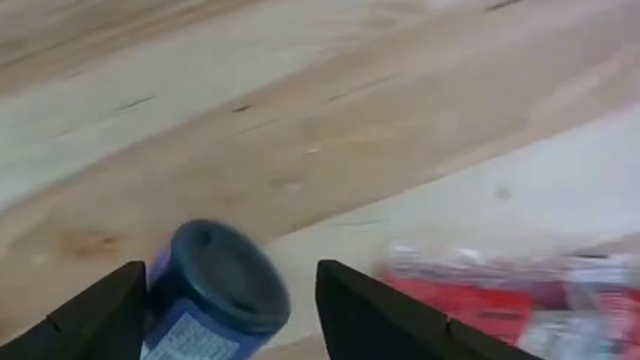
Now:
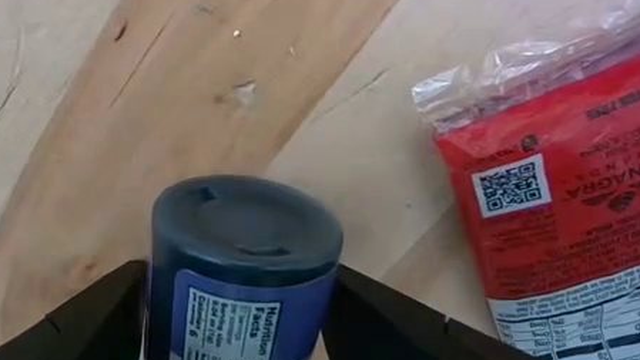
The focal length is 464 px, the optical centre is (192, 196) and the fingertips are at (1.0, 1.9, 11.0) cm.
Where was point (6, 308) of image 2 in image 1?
[25, 236]
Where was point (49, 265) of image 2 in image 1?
[80, 224]
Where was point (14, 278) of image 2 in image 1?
[47, 219]
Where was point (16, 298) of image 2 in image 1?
[38, 233]
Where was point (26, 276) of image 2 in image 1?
[57, 223]
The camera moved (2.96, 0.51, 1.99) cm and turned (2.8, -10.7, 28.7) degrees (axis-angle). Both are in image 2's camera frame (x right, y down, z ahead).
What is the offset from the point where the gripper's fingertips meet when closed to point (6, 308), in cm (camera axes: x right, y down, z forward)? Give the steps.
In image 1: (25, 236)
Lens distortion: small
Without the rotation = (25, 236) rotated by (-2.8, 10.7, -28.7) degrees = (156, 308)
Parallax in x = 156 - 6 = 150 px
Pixels from centre = 156 - 192 = -36 px
Depth = (focal length · move right - pixels from centre · move ahead) / parallax = (464 · 2.96 - (-36) · 1.99) / 150 = (1373.44 - (-71.64)) / 150 = 1445.08 / 150 = 9.6 cm
Right of the camera = (x - centre x) · depth / focal length = (6 - 192) · 9.6 / 464 = -3.8 cm
Down from the camera = (y - centre y) · depth / focal length = (308 - 196) · 9.6 / 464 = 2.3 cm
Offset = (right, down, depth) - fingertips = (-3.8, 2.3, 9.6) - (1.0, 1.9, 11.0) = (-4.8, 0.4, -1.4) cm
Between the fingers? maybe
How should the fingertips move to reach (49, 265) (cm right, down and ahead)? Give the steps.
In image 1: (80, 224)
Lens distortion: small
Without the rotation = (80, 224) rotated by (-2.8, 10.7, -28.7) degrees = (197, 274)
Parallax in x = 197 - 49 = 148 px
Pixels from centre = 197 - 192 = 5 px
Depth = (focal length · move right - pixels from centre · move ahead) / parallax = (464 · 2.96 - 5 · 1.99) / 148 = (1373.44 - 9.95) / 148 = 1363.49 / 148 = 9.2 cm
Right of the camera = (x - centre x) · depth / focal length = (49 - 192) · 9.2 / 464 = -2.8 cm
Down from the camera = (y - centre y) · depth / focal length = (265 - 196) · 9.2 / 464 = 1.4 cm
Offset = (right, down, depth) - fingertips = (-2.8, 1.4, 9.2) - (1.0, 1.9, 11.0) = (-3.8, -0.5, -1.8) cm
Between the fingers? maybe
